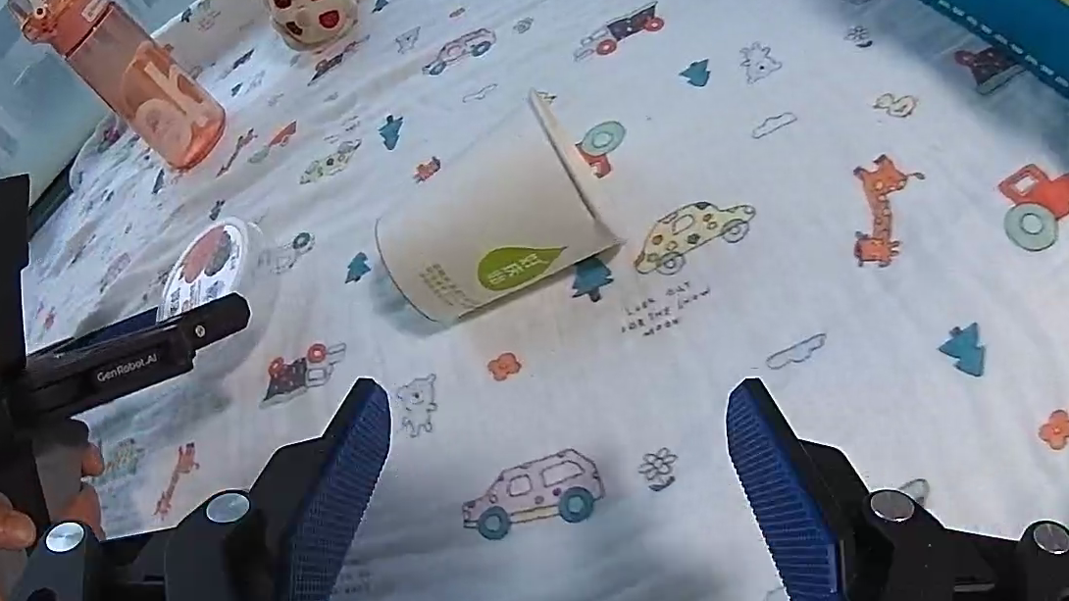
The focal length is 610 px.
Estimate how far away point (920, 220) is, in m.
0.197
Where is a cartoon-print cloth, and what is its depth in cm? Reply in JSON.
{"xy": [862, 216], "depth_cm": 21.0}
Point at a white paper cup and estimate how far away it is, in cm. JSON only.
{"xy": [508, 211], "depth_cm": 21.4}
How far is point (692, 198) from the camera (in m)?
0.248
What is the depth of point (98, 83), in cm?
39.4
